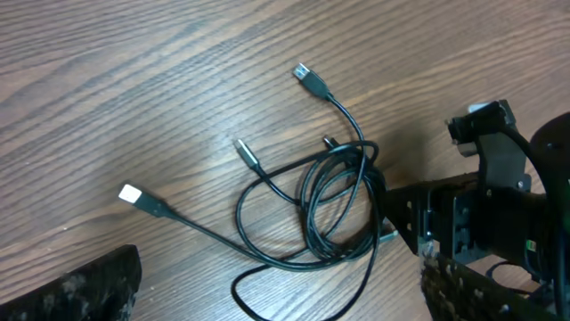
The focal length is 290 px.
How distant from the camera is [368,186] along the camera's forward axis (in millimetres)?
321

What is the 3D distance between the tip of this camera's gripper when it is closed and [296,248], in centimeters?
21.4

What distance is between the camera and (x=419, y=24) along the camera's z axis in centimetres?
33.7

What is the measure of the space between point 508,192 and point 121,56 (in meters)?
0.334

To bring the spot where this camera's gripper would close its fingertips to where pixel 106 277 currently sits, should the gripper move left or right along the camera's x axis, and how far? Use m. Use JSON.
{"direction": "left", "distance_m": 0.047}

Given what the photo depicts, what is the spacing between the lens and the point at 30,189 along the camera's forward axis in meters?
0.227

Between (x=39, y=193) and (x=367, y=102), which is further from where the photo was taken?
(x=367, y=102)

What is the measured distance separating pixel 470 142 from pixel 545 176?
8.2cm

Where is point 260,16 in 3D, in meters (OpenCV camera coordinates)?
(-0.025, -0.139, 0.278)

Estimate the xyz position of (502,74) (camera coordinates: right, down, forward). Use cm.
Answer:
(29.0, -11.6, 38.4)

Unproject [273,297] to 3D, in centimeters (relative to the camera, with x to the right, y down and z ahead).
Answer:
(-1.2, 14.0, 29.7)

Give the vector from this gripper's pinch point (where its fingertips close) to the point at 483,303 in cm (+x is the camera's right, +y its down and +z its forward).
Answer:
(4.8, 0.0, -2.7)

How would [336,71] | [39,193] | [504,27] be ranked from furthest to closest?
[504,27] > [336,71] > [39,193]

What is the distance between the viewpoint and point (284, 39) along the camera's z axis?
28.6 centimetres

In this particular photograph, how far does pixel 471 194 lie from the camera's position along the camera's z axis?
0.231m

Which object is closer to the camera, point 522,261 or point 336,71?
point 522,261

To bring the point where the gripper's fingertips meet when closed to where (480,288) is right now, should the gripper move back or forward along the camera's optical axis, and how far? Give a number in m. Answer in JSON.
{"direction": "back", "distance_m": 0.026}

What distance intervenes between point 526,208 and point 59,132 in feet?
1.185

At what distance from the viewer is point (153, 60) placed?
250mm

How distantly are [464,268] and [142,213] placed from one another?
0.814 ft

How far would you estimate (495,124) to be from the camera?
0.228 m

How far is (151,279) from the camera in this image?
10.19 inches

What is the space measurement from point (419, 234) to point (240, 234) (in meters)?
0.161

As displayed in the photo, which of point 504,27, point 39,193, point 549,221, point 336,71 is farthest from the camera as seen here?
point 504,27

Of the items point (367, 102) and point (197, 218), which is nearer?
point (197, 218)

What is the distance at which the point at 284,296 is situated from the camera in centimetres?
30.0

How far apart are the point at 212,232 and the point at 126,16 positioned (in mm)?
202
